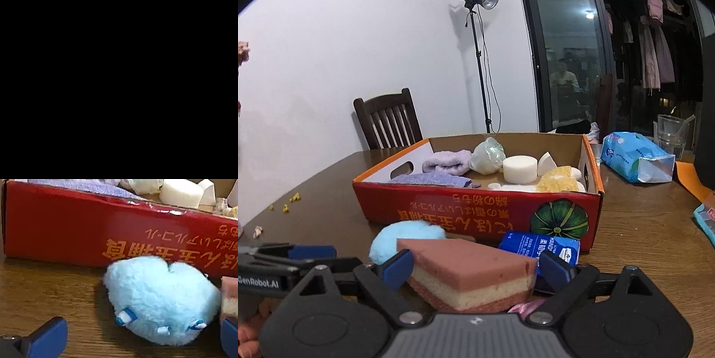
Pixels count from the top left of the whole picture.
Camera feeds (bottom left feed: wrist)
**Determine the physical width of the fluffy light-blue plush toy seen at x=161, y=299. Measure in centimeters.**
8.4 centimeters

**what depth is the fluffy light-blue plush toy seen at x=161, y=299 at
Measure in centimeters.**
19.1 centimeters

